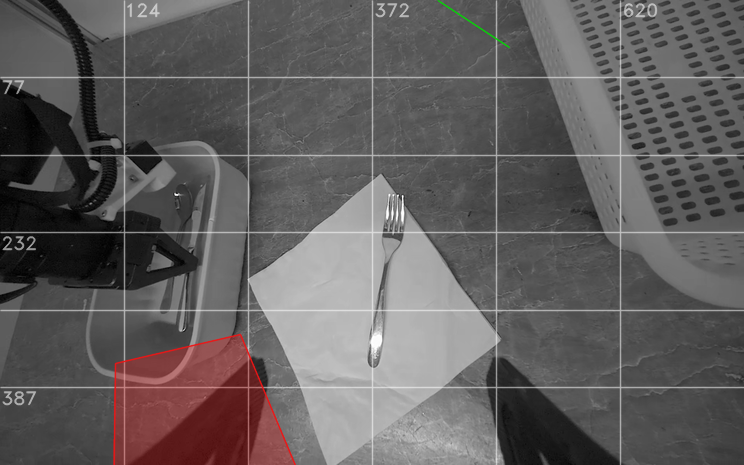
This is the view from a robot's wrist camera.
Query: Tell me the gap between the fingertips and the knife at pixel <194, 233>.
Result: 36.6 centimeters
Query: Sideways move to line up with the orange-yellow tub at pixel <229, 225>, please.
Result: 16.6 centimeters to the left
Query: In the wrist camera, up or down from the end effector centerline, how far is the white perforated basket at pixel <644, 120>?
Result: 5.9 centimeters up
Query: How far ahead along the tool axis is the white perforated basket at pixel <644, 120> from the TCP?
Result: 18.7 centimeters
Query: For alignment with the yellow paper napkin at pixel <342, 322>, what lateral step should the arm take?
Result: 3.3 centimeters to the left
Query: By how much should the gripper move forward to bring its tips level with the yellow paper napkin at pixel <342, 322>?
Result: 14.4 centimeters
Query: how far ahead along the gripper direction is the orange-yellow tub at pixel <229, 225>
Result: 21.0 centimeters
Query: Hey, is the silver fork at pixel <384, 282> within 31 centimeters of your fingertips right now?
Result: yes
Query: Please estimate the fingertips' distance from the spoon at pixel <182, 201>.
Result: 38.8 centimeters
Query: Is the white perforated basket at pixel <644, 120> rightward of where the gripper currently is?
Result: yes
